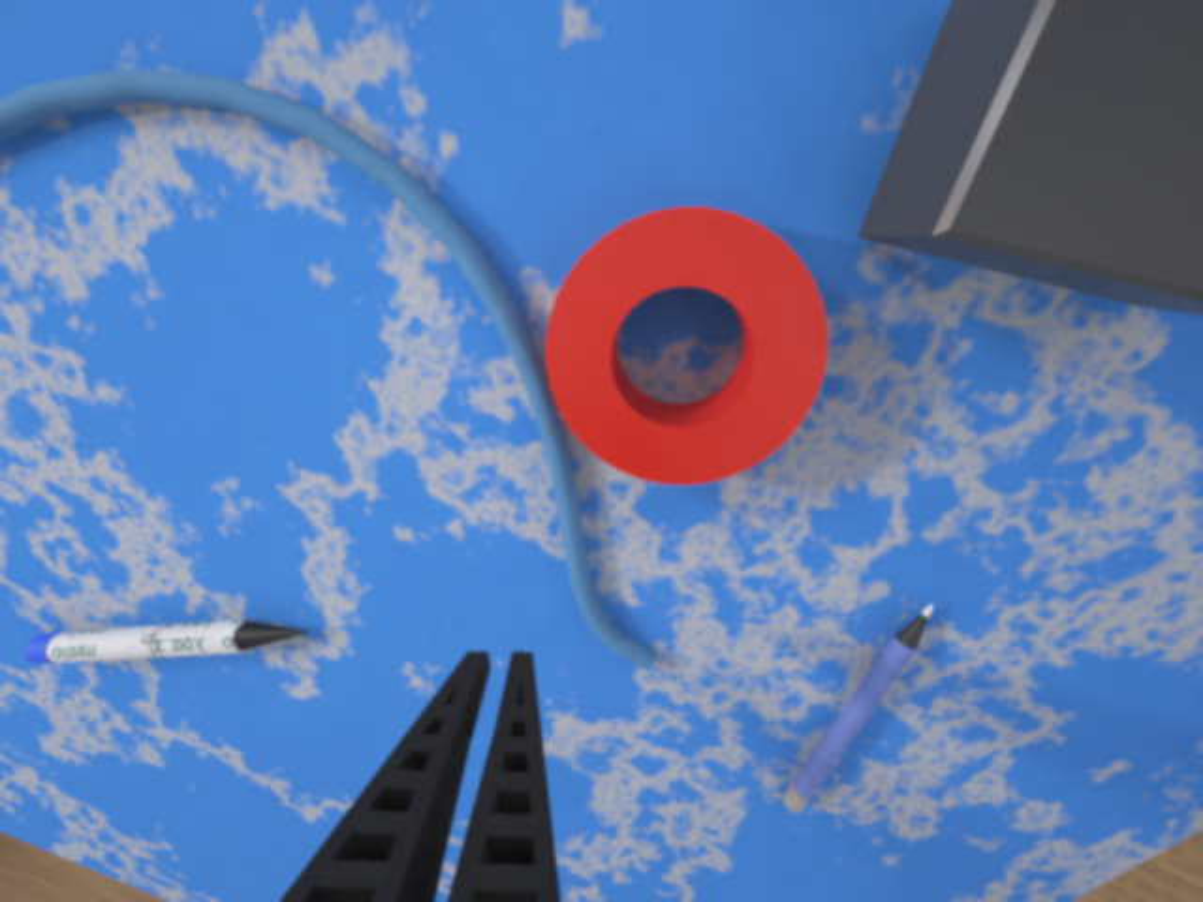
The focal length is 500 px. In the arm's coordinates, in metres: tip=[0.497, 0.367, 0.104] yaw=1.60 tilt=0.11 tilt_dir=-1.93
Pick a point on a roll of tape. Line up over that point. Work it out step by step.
Roll of tape: at (758, 376)
Going straight down, the gripper lands at: (542, 557)
Gap right in the image ~ 0.057 m
Gap up in the image ~ 0.065 m
Image right, in the arm's axes = (cos(yaw), sin(yaw)) = (cos(1.60), sin(1.60)) = (-0.029, 1.000)
Image up, in the arm's axes = (-sin(yaw), cos(yaw)) = (-1.000, -0.029)
Move = gap right * image right + gap up * image up = 0.057 * (-0.029, 1.000) + 0.065 * (-1.000, -0.029) = (-0.067, 0.055) m
Goal = tip + move = (0.497, 0.367) + (-0.067, 0.055) = (0.430, 0.422) m
Distance to move = sqrt((-0.067)**2 + 0.055**2) = 0.087 m
Lined up to begin with (within 0.02 m)? 0.087 >= 0.02, so no
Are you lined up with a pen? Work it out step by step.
Pen: at (856, 711)
Going straight down, the gripper lands at: (542, 557)
Gap right in the image ~ 0.103 m
Gap up in the image ~ -0.046 m
Image right, in the arm's axes = (cos(yaw), sin(yaw)) = (cos(1.60), sin(1.60)) = (-0.029, 1.000)
Image up, in the arm's axes = (-sin(yaw), cos(yaw)) = (-1.000, -0.029)
Move = gap right * image right + gap up * image up = 0.103 * (-0.029, 1.000) + (-0.046) * (-1.000, -0.029) = (0.043, 0.104) m
Goal = tip + move = (0.497, 0.367) + (0.043, 0.104) = (0.540, 0.471) m
Distance to move = sqrt(0.043**2 + 0.104**2) = 0.113 m
Lined up (within 0.02 m)? 0.113 >= 0.02, so no
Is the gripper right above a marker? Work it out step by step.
Marker: at (155, 641)
Going straight down, the gripper lands at: (542, 557)
Gap right in the image ~ -0.143 m
Gap up in the image ~ -0.042 m
Image right, in the arm's axes = (cos(yaw), sin(yaw)) = (cos(1.60), sin(1.60)) = (-0.029, 1.000)
Image up, in the arm's axes = (-sin(yaw), cos(yaw)) = (-1.000, -0.029)
Move = gap right * image right + gap up * image up = -0.143 * (-0.029, 1.000) + (-0.042) * (-1.000, -0.029) = (0.046, -0.142) m
Goal = tip + move = (0.497, 0.367) + (0.046, -0.142) = (0.543, 0.225) m
Distance to move = sqrt(0.046**2 + (-0.142)**2) = 0.149 m
Lined up (within 0.02 m)? 0.149 >= 0.02, so no
